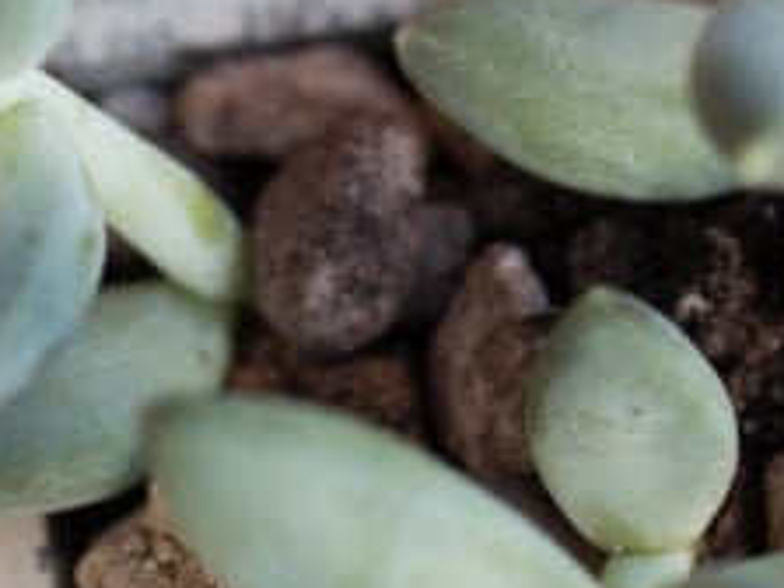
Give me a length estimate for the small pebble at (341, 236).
In real life, the small pebble at (341, 236) is about 18 mm long.
